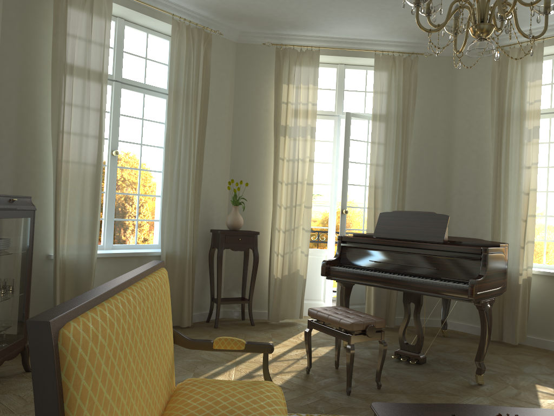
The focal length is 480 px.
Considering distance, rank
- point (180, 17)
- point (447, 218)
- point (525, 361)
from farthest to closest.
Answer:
point (180, 17) > point (525, 361) > point (447, 218)

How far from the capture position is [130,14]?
516 centimetres

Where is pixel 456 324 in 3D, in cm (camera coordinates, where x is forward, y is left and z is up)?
(601, -224, -145)

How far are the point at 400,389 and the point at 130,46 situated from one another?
4.46m

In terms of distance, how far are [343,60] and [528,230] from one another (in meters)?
3.07

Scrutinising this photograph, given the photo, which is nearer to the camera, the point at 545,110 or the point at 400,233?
the point at 400,233

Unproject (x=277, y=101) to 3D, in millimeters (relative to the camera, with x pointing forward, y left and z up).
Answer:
(5944, -10, 1324)

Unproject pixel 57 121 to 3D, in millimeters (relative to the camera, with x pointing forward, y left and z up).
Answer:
(4318, 1974, 782)

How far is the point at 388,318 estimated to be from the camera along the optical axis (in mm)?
5951

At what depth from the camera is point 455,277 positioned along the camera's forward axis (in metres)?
4.07

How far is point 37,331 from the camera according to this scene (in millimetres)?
1051

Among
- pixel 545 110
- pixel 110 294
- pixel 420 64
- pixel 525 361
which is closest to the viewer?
pixel 110 294

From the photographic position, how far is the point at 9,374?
3710mm

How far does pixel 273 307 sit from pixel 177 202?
1755 mm

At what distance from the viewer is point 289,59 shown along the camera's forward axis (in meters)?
5.91

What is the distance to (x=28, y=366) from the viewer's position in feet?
12.4

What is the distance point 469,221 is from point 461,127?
47.3 inches

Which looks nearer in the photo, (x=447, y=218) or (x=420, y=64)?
(x=447, y=218)

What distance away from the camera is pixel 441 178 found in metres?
6.18

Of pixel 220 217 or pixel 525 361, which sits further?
pixel 220 217

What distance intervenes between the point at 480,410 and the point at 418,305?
7.87 ft

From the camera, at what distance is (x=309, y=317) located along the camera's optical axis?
6331 mm

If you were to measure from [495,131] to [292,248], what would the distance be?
2.76m
